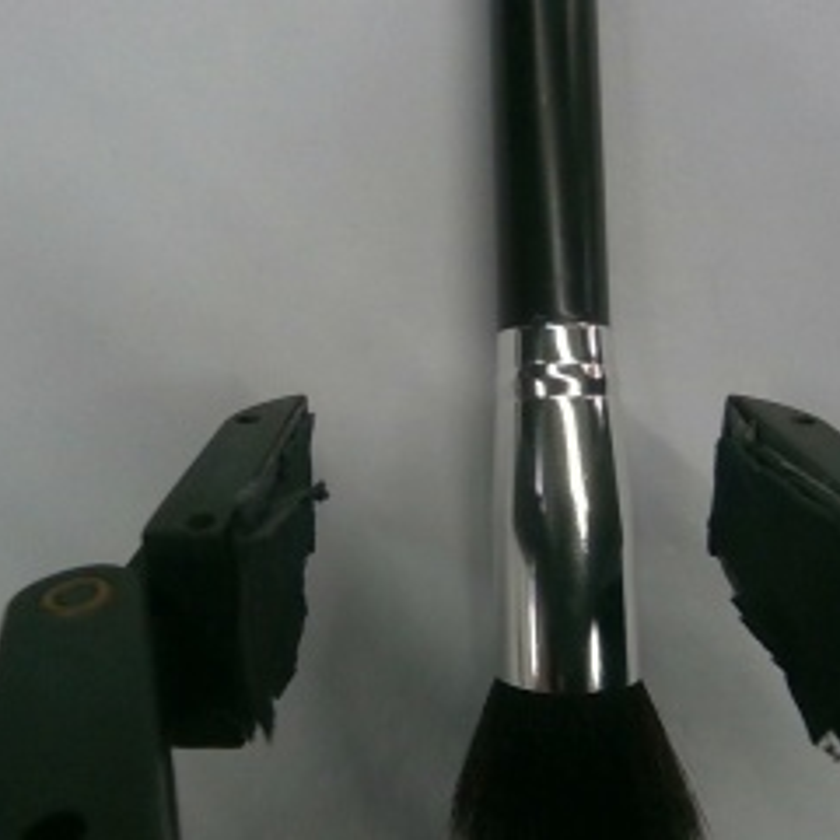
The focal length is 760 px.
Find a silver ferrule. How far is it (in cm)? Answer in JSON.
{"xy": [561, 481], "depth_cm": 10.5}
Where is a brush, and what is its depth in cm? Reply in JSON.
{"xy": [572, 775], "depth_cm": 10.1}
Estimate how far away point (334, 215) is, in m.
0.124
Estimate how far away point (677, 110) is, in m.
0.124
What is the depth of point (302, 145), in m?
0.124
